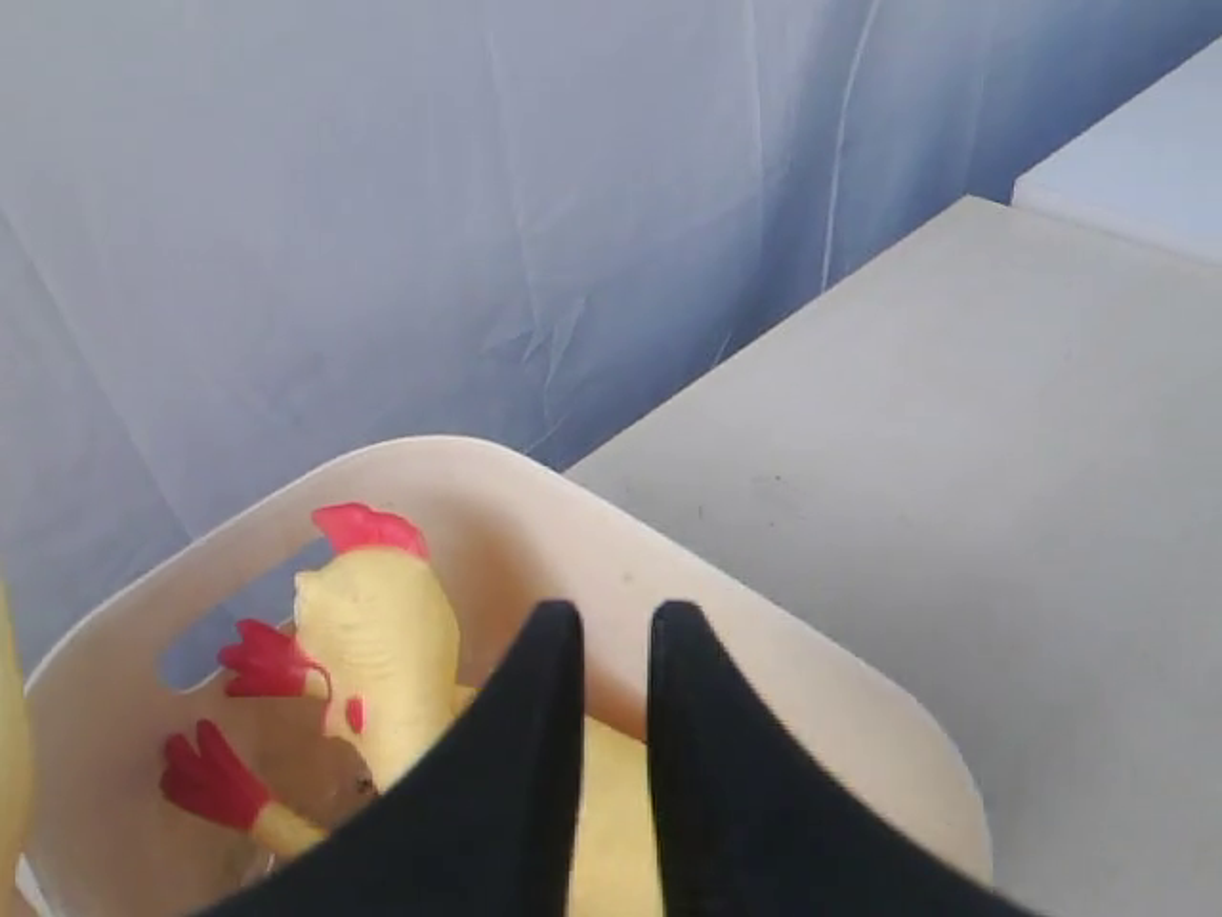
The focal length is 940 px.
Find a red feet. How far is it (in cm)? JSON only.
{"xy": [205, 782], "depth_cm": 30.7}
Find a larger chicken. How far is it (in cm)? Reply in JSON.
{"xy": [371, 650], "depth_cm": 28.4}
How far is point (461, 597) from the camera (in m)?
0.367
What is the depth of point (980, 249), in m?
0.695
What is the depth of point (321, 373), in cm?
52.3
